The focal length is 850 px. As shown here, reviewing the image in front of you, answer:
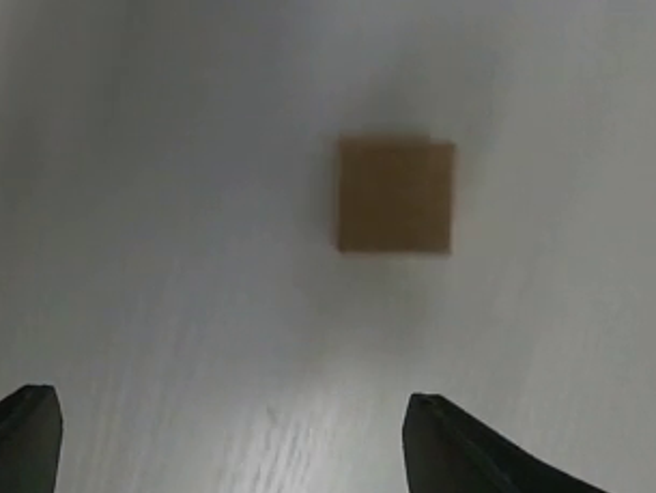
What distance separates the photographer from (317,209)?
0.251 m

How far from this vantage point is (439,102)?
25.1 cm

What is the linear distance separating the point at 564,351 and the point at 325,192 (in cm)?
8.6

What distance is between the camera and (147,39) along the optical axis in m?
0.243

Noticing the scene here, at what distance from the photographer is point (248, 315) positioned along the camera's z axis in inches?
9.94

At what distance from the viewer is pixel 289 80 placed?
247 mm

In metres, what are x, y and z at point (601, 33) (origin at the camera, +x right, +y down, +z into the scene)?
(0.076, -0.060, 0.252)

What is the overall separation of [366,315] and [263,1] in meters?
0.096

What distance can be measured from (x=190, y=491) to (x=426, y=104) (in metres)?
0.136

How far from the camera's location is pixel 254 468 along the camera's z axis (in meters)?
0.257

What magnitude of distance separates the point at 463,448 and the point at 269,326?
142mm

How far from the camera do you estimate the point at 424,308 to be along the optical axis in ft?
0.841

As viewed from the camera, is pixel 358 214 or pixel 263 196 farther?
pixel 263 196

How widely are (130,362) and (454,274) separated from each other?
10.1cm

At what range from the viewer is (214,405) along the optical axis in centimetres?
25.4

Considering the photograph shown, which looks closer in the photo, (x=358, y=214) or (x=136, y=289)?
(x=358, y=214)

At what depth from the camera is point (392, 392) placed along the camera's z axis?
0.258m

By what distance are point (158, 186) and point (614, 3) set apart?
0.458ft

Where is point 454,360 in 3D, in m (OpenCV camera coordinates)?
(0.038, 0.035, 0.258)

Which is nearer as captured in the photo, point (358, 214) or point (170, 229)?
point (358, 214)

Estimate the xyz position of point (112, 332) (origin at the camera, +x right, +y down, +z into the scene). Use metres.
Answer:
(-0.065, 0.026, 0.250)
